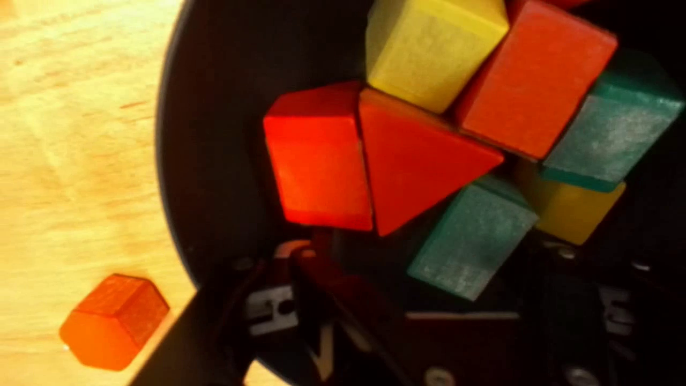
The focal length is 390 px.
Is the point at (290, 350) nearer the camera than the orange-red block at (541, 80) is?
no
